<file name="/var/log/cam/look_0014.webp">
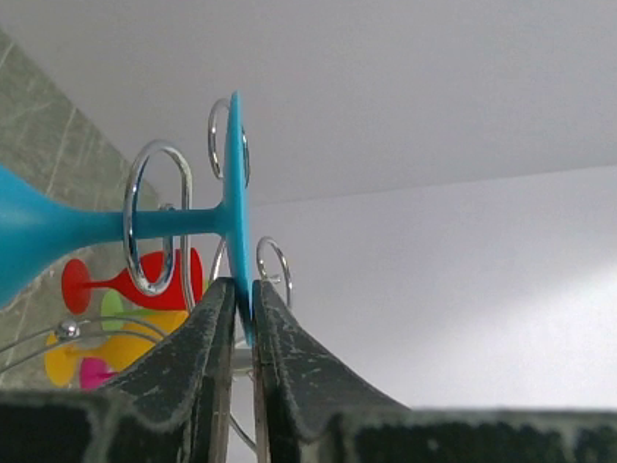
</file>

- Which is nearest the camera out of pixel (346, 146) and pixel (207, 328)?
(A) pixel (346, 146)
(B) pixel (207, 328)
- (B) pixel (207, 328)
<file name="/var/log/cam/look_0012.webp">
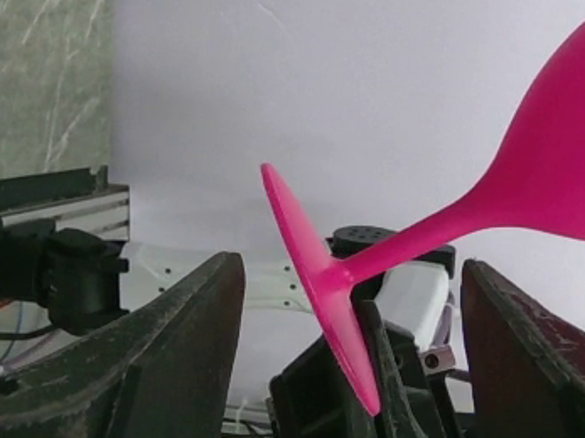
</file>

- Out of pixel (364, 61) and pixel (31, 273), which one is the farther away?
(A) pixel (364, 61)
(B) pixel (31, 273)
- (A) pixel (364, 61)
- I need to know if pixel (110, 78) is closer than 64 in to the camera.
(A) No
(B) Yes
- (B) Yes
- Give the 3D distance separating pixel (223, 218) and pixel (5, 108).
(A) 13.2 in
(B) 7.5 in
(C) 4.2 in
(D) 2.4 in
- (A) 13.2 in
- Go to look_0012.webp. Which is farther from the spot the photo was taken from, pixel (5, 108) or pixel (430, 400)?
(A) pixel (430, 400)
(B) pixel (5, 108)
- (B) pixel (5, 108)
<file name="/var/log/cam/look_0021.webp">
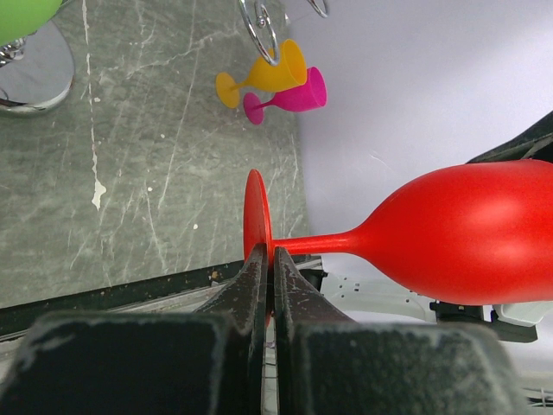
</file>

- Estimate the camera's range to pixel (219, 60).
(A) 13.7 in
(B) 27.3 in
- (B) 27.3 in
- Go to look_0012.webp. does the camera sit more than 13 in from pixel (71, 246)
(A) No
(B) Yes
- (B) Yes
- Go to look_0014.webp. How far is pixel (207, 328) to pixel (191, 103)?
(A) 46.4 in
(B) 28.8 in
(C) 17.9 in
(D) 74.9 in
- (B) 28.8 in
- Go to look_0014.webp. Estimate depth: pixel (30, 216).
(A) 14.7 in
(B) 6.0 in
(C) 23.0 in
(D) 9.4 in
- (B) 6.0 in
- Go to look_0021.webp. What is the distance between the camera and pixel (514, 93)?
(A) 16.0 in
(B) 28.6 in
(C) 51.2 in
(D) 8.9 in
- (B) 28.6 in
